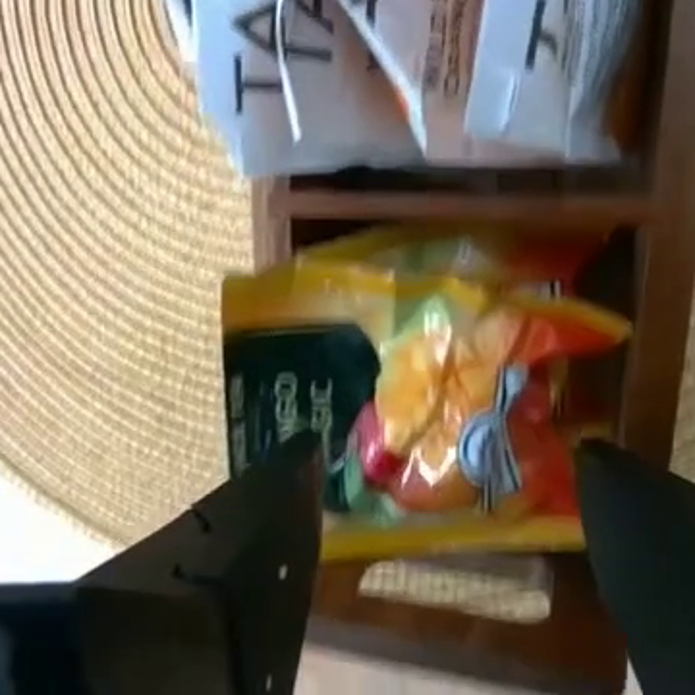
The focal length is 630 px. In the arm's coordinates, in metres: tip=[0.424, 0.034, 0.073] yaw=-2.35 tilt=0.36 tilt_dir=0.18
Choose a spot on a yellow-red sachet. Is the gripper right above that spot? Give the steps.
Yellow-red sachet: pixel (443, 417)
Going straight down, the gripper lands at: (472, 444)
Gap right in the picture: about -0.006 m
Gap up in the picture: about 0.004 m
Picture right, in the arm's axes = (cos(yaw), sin(yaw)) = (cos(-2.35), sin(-2.35)) = (-0.703, -0.711)
Picture up, in the arm's axes = (-sin(yaw), cos(yaw)) = (0.711, -0.703)
Move = gap right * picture right + gap up * picture up = -0.006 * (-0.703, -0.711) + 0.004 * (0.711, -0.703) = (0.007, 0.001) m
Goal = tip + move = (0.424, 0.034) + (0.007, 0.001) = (0.431, 0.035) m
Length of the move = sqrt(0.007^2 + 0.001^2) = 0.007 m
Lined up (within 0.02 m)? 0.007 < 0.02, so yes
